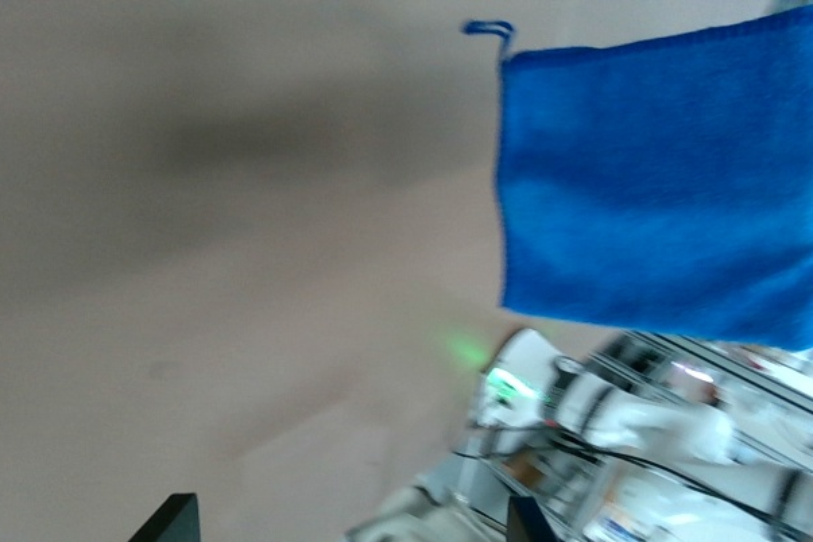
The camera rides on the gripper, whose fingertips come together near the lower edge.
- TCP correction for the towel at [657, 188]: 17.4 cm to the right and 13.4 cm up.
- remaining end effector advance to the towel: 16.2 cm.
